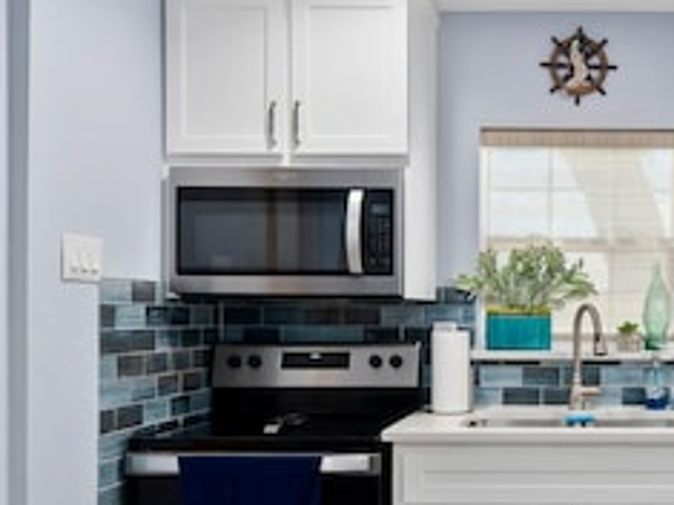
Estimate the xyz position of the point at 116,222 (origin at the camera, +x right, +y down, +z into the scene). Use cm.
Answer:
(-58, -7, 275)

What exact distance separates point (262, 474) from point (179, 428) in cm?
50

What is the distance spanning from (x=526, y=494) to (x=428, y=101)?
137 centimetres

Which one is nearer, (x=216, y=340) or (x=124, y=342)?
(x=124, y=342)

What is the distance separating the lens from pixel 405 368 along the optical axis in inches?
125

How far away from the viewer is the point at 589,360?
122 inches

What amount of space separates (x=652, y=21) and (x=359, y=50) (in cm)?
108

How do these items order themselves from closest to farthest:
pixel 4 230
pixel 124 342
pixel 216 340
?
pixel 4 230 → pixel 124 342 → pixel 216 340

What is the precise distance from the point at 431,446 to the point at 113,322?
932mm

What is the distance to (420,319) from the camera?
3251 mm

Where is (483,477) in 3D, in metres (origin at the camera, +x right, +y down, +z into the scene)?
(0.42, 0.64, 2.55)

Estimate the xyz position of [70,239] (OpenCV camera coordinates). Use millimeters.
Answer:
(-627, -24, 2493)

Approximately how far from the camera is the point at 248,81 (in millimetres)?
3029

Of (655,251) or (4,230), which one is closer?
(4,230)

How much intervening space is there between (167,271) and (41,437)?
773mm

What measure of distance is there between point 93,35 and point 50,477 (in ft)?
3.77

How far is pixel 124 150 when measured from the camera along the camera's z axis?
2832 millimetres

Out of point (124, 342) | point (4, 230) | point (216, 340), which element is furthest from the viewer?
point (216, 340)

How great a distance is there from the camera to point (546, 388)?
10.3ft

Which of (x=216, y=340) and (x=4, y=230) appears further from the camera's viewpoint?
(x=216, y=340)

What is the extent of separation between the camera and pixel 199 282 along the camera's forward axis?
2.97 metres

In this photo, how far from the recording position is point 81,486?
99.0 inches

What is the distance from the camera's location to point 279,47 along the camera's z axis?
9.88 ft
